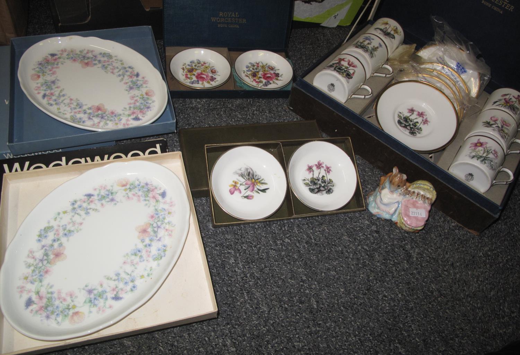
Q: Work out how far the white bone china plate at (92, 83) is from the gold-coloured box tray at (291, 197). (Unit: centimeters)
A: 32.8 centimeters
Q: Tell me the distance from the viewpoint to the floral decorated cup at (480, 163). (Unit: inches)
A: 24.8 inches
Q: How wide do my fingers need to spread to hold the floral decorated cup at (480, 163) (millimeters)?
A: 74 millimeters
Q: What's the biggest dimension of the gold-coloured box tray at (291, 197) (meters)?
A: 0.210 meters
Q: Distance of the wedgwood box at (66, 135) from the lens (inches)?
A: 23.9 inches
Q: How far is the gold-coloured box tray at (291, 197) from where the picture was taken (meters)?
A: 0.616 meters
